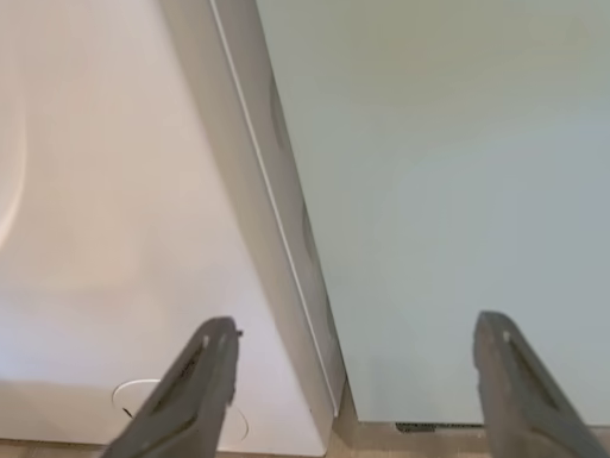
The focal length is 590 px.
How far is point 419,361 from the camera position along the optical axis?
39.2 cm

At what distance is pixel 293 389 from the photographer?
1.426 feet

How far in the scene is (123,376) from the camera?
0.46 metres

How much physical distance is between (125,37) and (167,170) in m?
0.07

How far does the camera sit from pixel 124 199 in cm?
32.3

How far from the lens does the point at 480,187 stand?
0.29 metres

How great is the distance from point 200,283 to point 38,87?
14.3 centimetres

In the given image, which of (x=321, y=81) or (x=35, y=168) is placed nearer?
(x=321, y=81)

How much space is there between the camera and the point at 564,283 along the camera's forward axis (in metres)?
0.32

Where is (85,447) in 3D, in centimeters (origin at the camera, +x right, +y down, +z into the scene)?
(-22.1, 22.1, 59.3)

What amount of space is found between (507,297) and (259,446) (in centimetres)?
27.7

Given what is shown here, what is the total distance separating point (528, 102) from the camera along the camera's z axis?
0.825 ft

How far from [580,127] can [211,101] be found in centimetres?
17.2

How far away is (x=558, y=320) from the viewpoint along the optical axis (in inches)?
13.59

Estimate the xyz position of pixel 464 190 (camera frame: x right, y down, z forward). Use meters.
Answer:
(0.080, -0.019, 0.290)

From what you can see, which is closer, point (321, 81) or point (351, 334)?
point (321, 81)

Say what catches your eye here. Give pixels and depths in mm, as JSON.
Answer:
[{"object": "washing machine", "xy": [65, 168], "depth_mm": 316}]

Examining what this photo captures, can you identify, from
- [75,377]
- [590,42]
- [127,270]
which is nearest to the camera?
[590,42]
